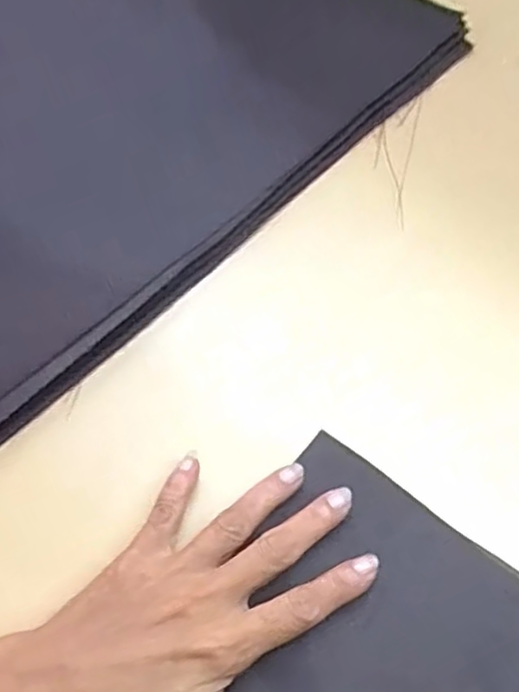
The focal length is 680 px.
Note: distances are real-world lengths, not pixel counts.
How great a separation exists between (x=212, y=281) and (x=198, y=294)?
1.0 centimetres

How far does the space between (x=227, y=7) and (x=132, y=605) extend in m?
0.39

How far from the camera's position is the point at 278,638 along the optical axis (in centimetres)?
25.0

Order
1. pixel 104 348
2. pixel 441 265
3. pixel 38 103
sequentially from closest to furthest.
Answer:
pixel 104 348, pixel 441 265, pixel 38 103

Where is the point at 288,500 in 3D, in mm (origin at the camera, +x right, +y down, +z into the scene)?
(13, 68, 291)

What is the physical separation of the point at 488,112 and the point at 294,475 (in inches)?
10.05

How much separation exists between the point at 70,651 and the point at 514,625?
0.586ft

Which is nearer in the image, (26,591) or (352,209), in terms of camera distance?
(26,591)

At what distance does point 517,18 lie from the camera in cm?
46.0

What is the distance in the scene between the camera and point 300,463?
301 mm

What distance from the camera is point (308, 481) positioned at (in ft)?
0.97

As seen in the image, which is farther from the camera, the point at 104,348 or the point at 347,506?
the point at 104,348

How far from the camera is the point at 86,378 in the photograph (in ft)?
1.07

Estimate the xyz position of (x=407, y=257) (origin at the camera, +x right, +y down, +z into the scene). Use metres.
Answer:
(0.080, -0.044, 0.384)

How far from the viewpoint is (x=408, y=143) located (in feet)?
1.34

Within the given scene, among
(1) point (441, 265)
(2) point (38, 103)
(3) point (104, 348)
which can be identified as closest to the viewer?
(3) point (104, 348)

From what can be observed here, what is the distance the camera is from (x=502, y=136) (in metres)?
0.42

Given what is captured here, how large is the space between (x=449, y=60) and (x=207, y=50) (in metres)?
0.16

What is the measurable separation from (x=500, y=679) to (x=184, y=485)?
0.15m

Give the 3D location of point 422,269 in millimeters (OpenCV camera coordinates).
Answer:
(88, -38, 384)

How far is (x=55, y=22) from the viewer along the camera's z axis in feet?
1.53

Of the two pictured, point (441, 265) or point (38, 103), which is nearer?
point (441, 265)

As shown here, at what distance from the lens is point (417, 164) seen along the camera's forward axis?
0.40 m
